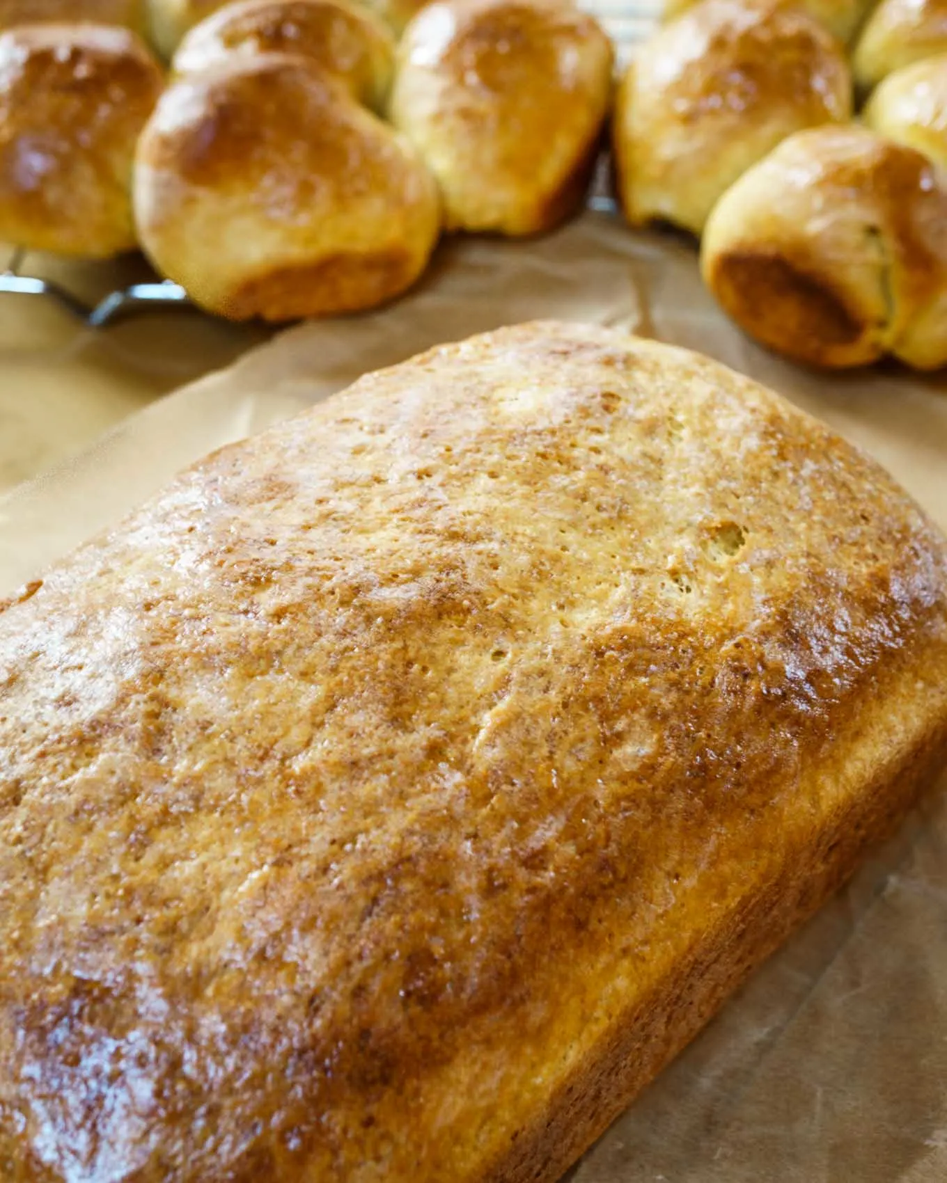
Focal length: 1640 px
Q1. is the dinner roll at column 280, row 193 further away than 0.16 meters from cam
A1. yep

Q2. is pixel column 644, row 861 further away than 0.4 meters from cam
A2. nope

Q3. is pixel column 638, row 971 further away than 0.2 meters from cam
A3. yep

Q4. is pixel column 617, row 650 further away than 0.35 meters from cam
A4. nope

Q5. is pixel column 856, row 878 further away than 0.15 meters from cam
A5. yep

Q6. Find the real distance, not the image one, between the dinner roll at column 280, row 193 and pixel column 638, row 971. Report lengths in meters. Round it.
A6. around 0.19 meters

